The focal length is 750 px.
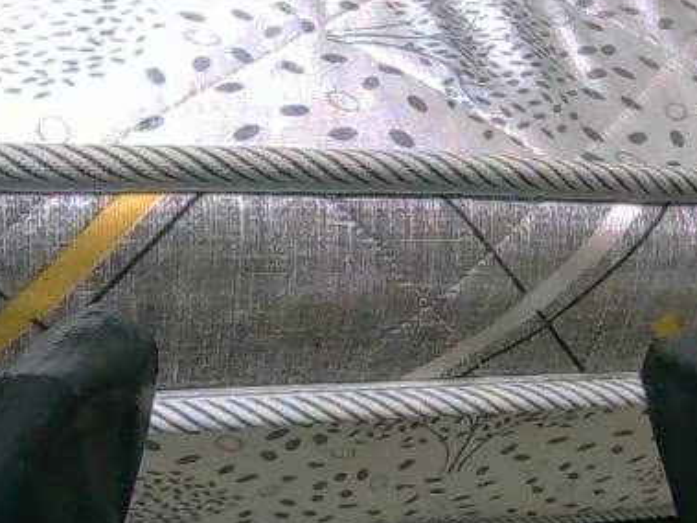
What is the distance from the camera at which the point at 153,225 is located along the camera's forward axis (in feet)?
0.661

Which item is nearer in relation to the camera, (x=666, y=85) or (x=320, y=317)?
(x=320, y=317)

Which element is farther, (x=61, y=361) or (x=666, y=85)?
(x=666, y=85)

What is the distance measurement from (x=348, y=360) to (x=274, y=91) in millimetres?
86

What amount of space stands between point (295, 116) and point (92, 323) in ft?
0.494

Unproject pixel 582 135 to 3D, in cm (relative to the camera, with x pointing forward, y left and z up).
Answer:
(25.5, -7.7, 4.1)

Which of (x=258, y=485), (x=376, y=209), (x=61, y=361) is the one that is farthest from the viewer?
(x=258, y=485)

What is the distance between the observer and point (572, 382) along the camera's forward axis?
257 mm

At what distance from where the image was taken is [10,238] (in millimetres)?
192

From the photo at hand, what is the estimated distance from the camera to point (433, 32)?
278mm

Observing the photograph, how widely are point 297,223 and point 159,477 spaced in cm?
10.9

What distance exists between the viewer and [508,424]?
0.893ft

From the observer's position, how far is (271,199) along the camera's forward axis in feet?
0.691

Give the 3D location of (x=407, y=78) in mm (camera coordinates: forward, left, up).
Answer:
(255, -19, 60)

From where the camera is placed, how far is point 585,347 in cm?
25.1

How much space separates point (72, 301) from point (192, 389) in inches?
1.81

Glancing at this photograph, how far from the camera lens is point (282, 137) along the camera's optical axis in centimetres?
22.4

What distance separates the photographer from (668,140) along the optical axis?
26.4cm

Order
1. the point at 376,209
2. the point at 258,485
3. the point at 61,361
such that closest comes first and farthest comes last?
1. the point at 61,361
2. the point at 376,209
3. the point at 258,485

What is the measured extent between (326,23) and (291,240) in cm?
9.6

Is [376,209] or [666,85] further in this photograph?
[666,85]

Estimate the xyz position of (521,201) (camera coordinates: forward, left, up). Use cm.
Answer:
(23.0, -5.2, 1.8)

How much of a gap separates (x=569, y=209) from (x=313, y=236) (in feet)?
0.263
